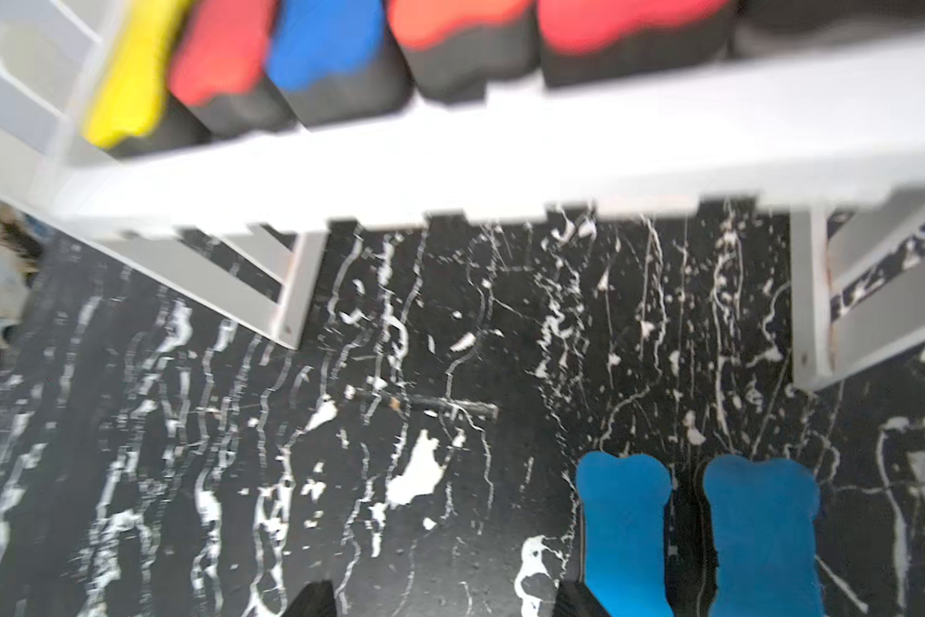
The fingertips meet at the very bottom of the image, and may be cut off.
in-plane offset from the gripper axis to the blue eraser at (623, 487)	7 cm right, 3 cm down
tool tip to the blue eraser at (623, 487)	11 cm
